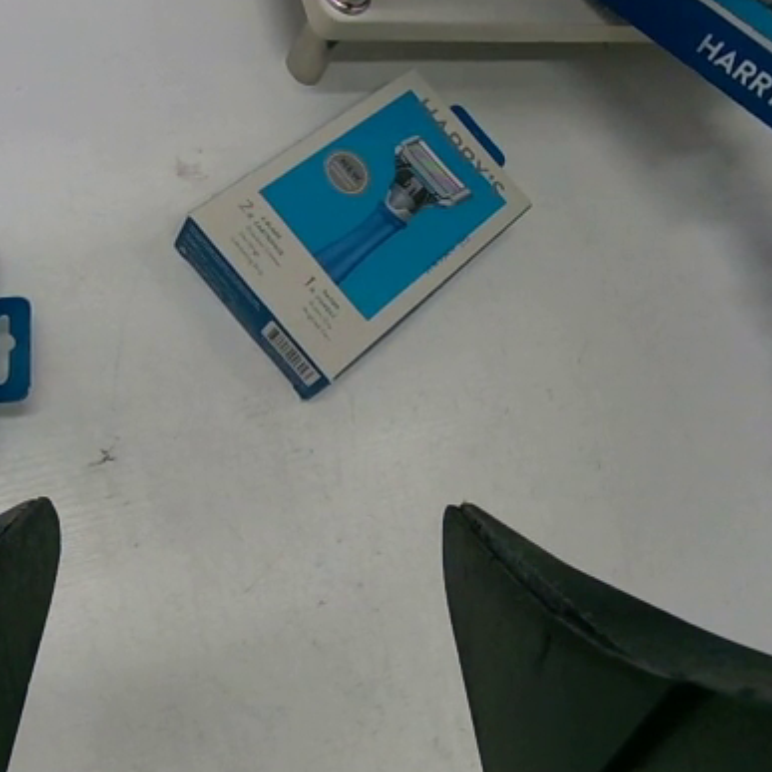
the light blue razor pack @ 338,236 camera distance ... 42.1 centimetres
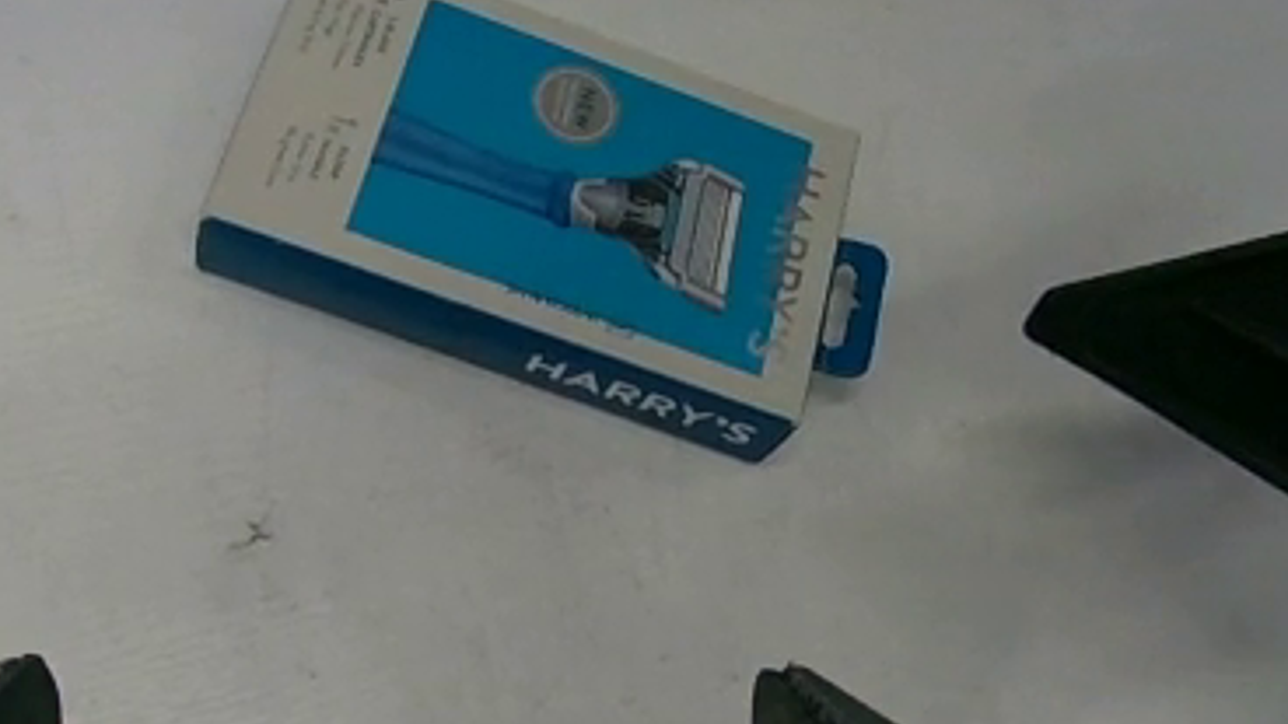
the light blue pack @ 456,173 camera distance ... 41.5 centimetres
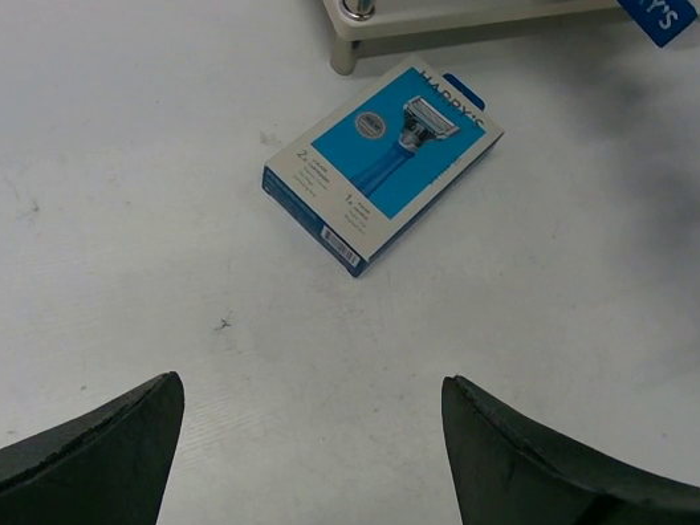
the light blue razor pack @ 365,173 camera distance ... 41.8 centimetres
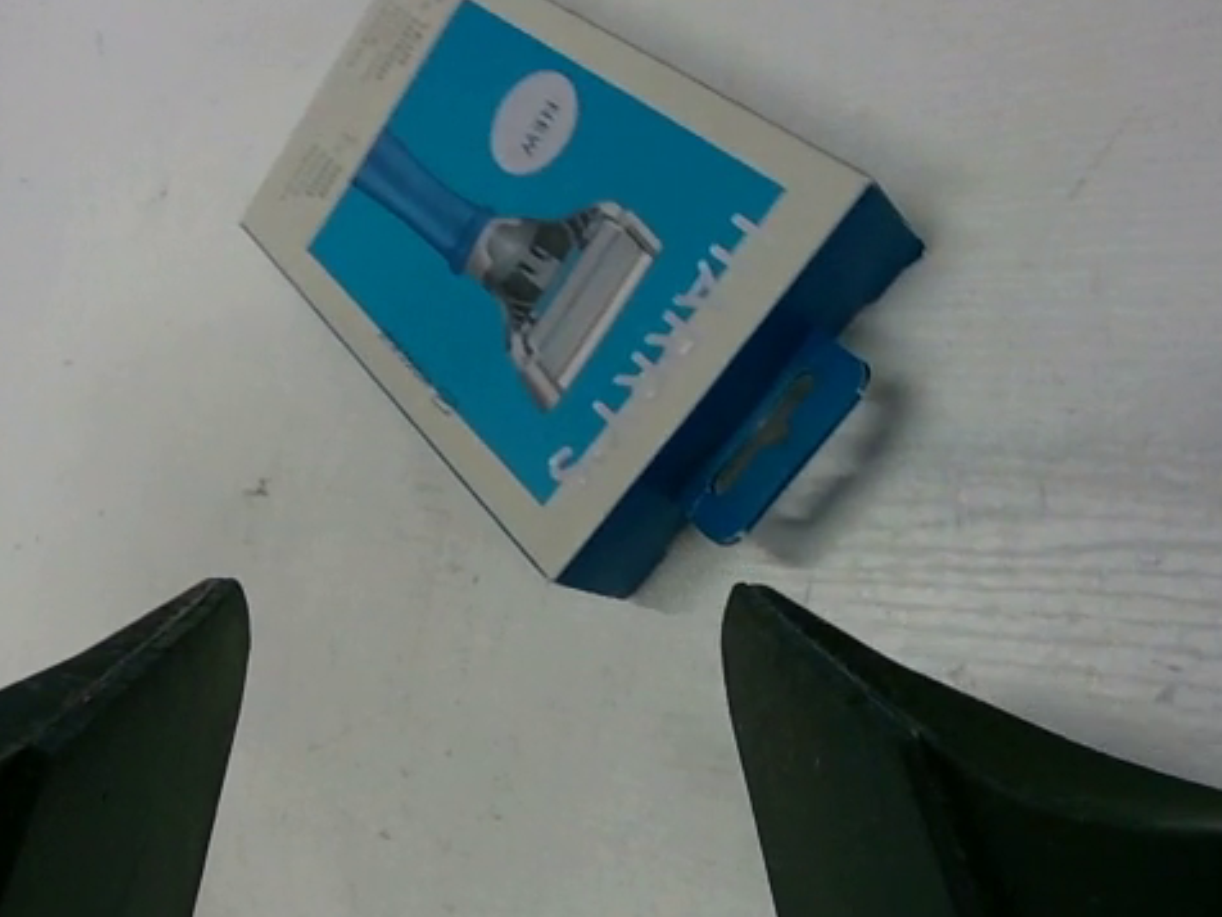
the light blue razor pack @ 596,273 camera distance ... 24.5 centimetres
